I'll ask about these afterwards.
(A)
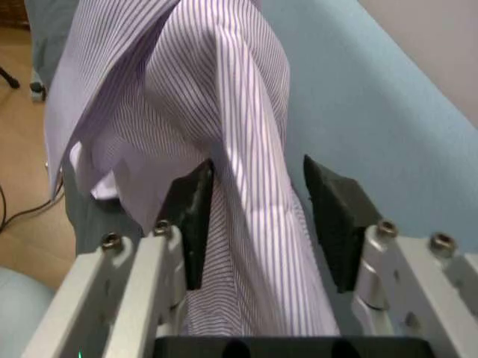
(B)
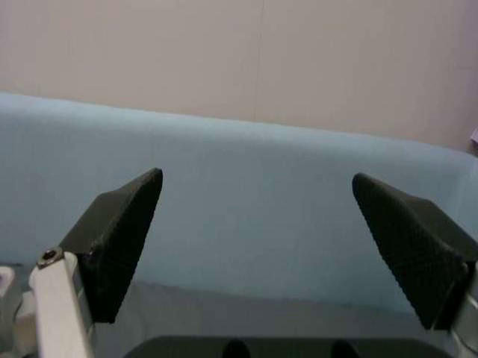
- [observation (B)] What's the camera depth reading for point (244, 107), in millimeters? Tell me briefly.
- It's roughly 455 mm from the lens.
